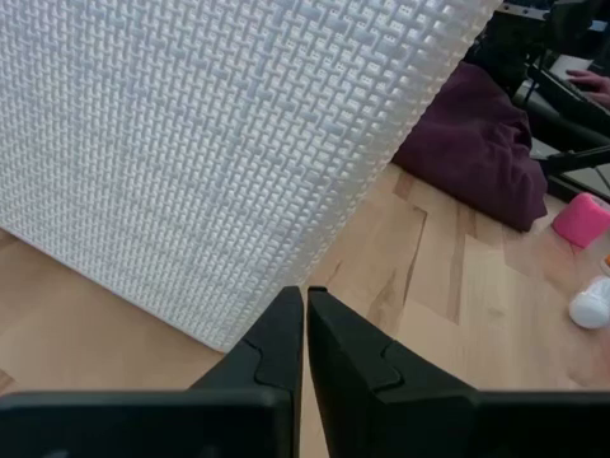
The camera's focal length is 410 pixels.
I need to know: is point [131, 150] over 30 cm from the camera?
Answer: No
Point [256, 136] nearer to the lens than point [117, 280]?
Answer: Yes
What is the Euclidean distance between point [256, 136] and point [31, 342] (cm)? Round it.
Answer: About 12 cm
